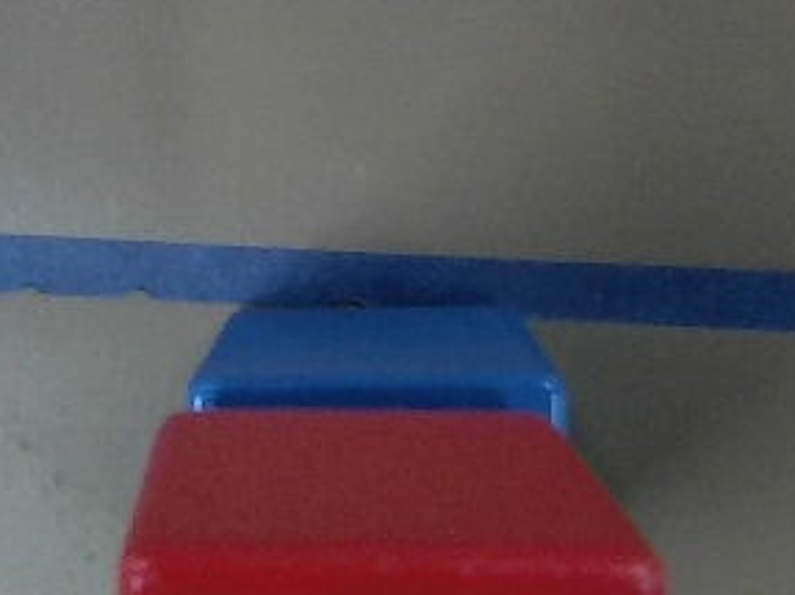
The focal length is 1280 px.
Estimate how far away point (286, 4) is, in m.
0.205
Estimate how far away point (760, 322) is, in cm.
21.0
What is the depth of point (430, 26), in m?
0.204
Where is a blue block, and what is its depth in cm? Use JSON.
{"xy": [411, 355], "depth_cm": 17.8}
